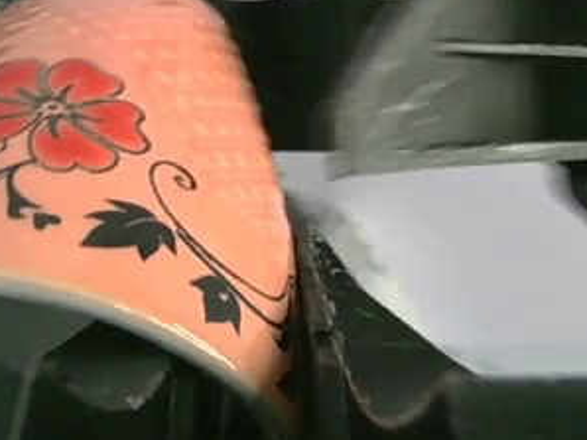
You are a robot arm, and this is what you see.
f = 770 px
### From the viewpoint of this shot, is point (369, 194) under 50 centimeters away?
no

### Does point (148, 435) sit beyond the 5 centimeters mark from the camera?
yes

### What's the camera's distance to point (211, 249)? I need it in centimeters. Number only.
9.1

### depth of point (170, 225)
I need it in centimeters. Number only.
8.8

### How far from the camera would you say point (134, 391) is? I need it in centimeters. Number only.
7.2

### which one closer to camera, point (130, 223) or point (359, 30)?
point (130, 223)

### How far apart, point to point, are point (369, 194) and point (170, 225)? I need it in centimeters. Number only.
75.9

